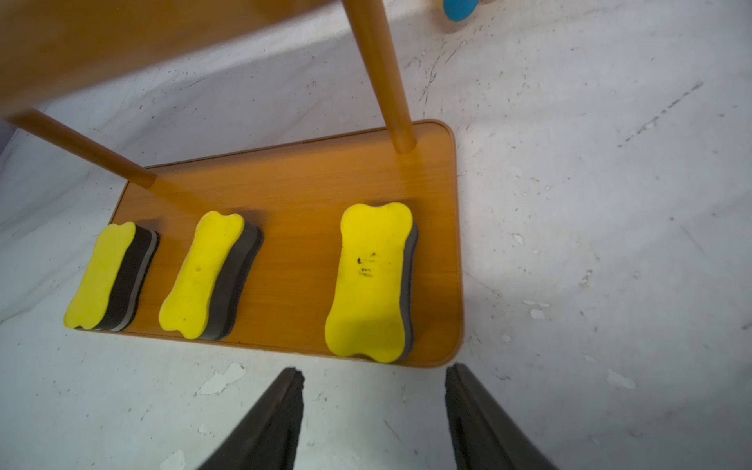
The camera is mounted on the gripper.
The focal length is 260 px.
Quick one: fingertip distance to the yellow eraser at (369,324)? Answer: 26 millimeters
